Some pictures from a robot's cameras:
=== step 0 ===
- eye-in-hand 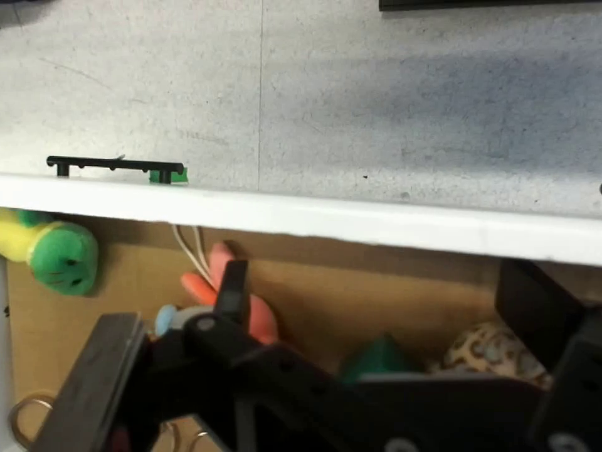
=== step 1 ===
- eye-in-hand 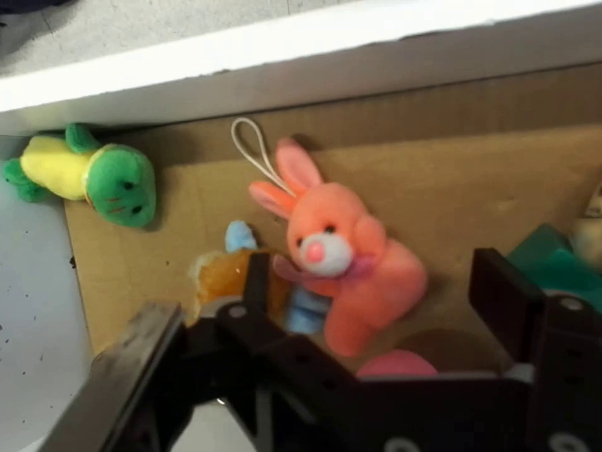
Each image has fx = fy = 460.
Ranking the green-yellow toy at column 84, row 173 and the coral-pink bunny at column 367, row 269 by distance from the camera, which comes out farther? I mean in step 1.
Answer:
I think the green-yellow toy.
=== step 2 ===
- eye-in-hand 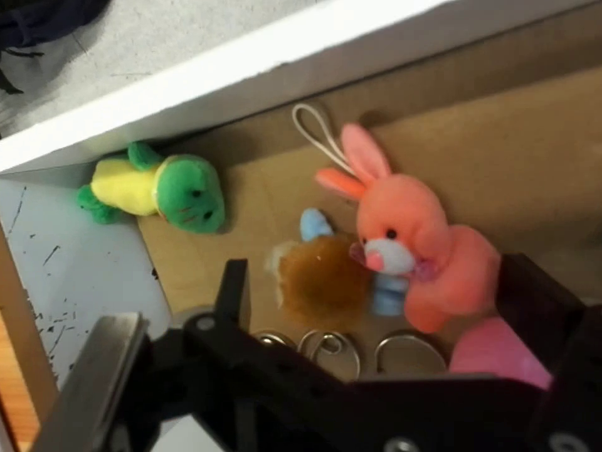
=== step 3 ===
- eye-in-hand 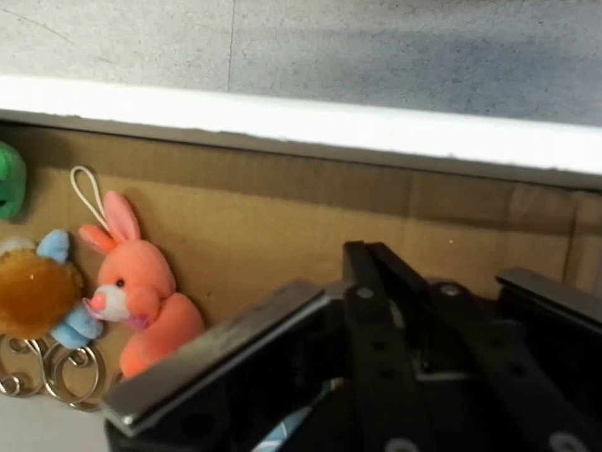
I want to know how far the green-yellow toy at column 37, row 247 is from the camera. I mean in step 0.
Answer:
It's 0.223 metres away.
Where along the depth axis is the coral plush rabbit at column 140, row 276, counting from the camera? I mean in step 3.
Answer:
About 0.209 metres.
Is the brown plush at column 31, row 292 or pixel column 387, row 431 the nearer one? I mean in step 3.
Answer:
Pixel column 387, row 431 is closer.
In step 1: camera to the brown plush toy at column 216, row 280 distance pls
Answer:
I'd say 0.203 metres.
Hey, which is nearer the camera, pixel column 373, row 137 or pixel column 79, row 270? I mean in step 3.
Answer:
Pixel column 373, row 137 sits closer.
